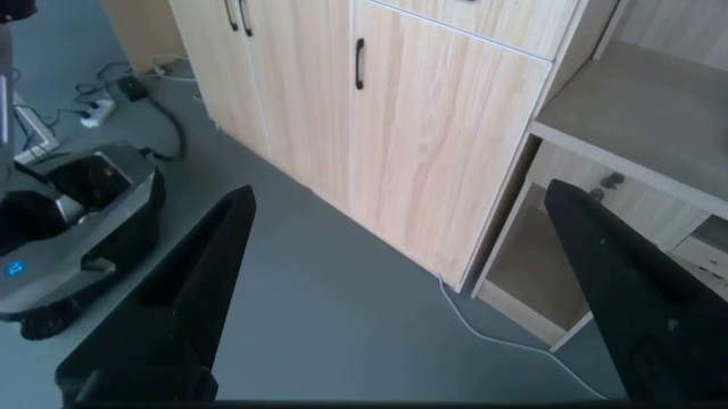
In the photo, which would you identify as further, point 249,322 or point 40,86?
point 40,86

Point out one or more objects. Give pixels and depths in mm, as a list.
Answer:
- floor (364, 317): 1032 mm

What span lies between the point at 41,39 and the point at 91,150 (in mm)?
1275

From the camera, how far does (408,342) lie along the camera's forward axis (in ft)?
3.273

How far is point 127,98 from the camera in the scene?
1.525 metres

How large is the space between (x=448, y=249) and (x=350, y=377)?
0.408 metres

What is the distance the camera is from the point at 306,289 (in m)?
1.076

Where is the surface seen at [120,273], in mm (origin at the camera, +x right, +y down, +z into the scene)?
(-680, 161, 1042)

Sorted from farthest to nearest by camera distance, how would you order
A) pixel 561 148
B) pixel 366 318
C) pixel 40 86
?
pixel 40 86 → pixel 366 318 → pixel 561 148

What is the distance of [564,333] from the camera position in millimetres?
932

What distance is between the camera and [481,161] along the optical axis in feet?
2.463

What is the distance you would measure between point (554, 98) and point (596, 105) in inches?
2.91

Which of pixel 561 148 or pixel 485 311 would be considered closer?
pixel 561 148

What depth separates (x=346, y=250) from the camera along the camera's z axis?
3.791ft

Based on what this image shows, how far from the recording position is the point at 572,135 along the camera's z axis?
61.4 centimetres

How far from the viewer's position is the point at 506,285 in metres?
0.999

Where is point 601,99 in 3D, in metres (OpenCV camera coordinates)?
(0.434, -0.213, 0.678)

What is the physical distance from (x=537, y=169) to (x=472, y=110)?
0.164m
